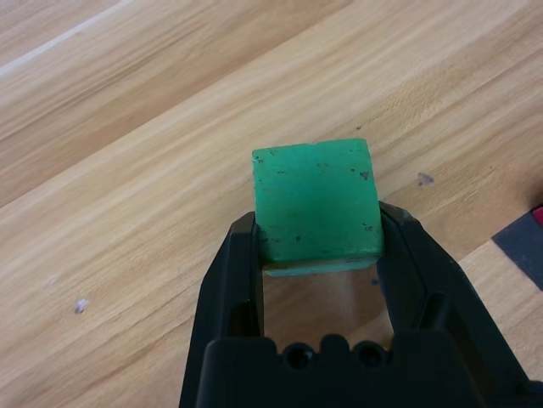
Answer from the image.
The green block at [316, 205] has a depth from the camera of 0.106 m.
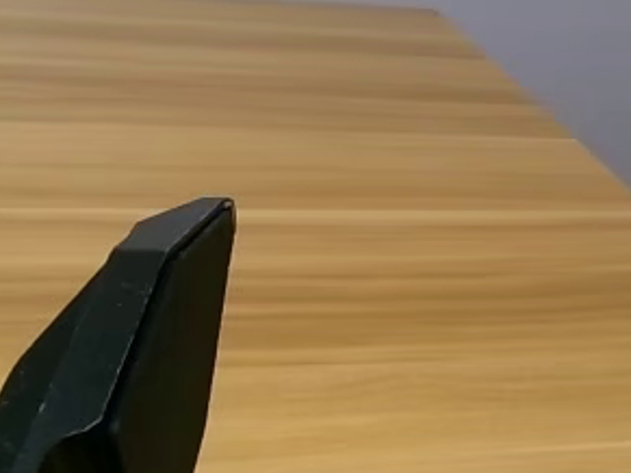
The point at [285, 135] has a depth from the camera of 0.634 m.
